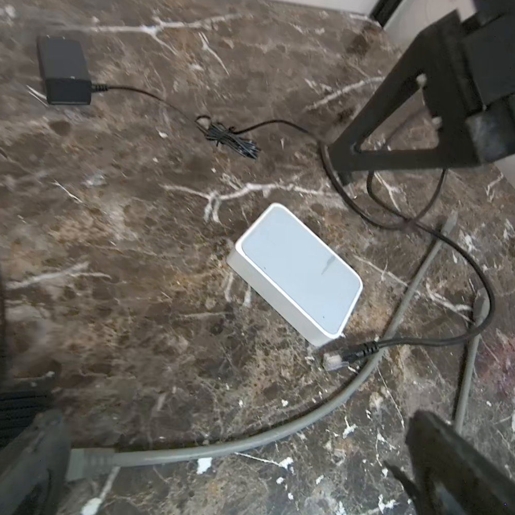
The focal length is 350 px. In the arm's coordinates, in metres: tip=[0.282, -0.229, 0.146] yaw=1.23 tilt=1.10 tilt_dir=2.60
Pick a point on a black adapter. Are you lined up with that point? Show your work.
Black adapter: at (70, 87)
Spot straight below the gripper: (149, 462)
Offset right in the image ≈ -0.106 m
Offset up in the image ≈ 0.256 m
Image right, in the arm's axes = (cos(yaw), sin(yaw)) = (cos(1.23), sin(1.23)) = (0.334, 0.942)
Image up, in the arm's axes = (-sin(yaw), cos(yaw)) = (-0.942, 0.334)
Move = offset right * image right + offset up * image up = -0.106 * (0.334, 0.942) + 0.256 * (-0.942, 0.334) = (-0.277, -0.014) m
Goal = tip + move = (0.282, -0.229) + (-0.277, -0.014) = (0.005, -0.243) m
Length of the move = sqrt((-0.277)^2 + (-0.014)^2) = 0.277 m
Lined up (within 0.02 m)? 0.277 >= 0.02, so no
